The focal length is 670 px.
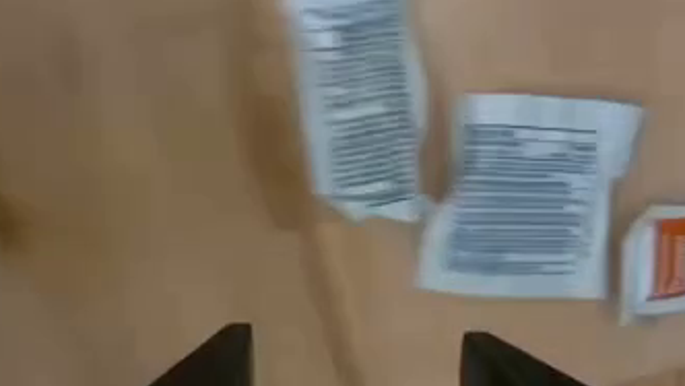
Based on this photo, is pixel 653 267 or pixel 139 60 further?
pixel 653 267

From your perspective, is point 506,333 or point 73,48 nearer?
point 73,48

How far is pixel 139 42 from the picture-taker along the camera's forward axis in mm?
153

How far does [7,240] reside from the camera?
15.7 cm

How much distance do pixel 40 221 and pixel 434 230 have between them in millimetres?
96

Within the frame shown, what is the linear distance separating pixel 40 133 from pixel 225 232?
0.161ft

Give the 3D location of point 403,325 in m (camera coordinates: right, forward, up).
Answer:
(0.015, 0.171, -0.034)

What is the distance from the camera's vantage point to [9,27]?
149 millimetres

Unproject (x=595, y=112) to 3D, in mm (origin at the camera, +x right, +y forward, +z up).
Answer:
(61, 166, 19)

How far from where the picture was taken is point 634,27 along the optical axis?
165mm

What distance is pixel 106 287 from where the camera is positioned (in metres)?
0.161

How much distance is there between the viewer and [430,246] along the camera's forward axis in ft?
0.551

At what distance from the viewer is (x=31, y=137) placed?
0.504 feet

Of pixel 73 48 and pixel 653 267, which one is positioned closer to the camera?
pixel 73 48

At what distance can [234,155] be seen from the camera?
160 millimetres

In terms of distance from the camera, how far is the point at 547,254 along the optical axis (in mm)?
171

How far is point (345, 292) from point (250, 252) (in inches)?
1.02

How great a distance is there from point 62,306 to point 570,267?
128mm

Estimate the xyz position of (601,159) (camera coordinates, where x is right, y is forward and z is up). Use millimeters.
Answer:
(63, 168, 8)

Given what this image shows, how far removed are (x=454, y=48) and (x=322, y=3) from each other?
3.3 centimetres
